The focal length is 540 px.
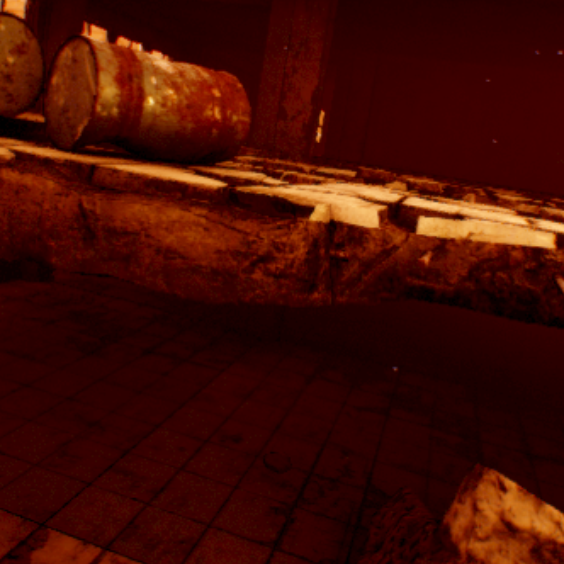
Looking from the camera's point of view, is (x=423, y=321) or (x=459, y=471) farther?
(x=423, y=321)

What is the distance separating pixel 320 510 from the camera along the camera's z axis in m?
5.17

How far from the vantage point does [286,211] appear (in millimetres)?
1927

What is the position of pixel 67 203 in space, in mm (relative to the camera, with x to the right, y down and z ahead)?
(-741, -286, 1906)

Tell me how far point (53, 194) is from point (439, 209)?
1523 millimetres

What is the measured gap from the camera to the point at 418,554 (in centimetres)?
305

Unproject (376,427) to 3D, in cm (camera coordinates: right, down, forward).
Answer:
(113, 164, 675)

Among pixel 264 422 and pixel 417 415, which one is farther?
pixel 417 415

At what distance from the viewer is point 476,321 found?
39.0 ft

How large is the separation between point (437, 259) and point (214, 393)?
210 inches

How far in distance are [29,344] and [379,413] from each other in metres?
4.65

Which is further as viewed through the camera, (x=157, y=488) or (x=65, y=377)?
(x=65, y=377)

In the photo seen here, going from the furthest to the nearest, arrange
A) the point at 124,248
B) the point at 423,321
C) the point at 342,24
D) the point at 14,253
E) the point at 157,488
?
the point at 423,321 > the point at 342,24 > the point at 157,488 > the point at 14,253 > the point at 124,248

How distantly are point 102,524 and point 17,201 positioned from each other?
11.4 ft

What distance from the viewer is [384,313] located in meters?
11.5

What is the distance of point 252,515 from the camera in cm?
499

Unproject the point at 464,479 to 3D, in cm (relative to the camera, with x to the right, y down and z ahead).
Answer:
(97, 101, 304)

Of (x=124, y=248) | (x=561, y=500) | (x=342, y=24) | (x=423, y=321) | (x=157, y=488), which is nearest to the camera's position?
(x=124, y=248)

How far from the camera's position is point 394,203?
2.34 meters

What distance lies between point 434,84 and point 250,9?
187 inches

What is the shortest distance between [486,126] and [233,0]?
665 cm

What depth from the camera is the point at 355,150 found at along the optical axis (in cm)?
1289

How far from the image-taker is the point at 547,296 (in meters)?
2.11
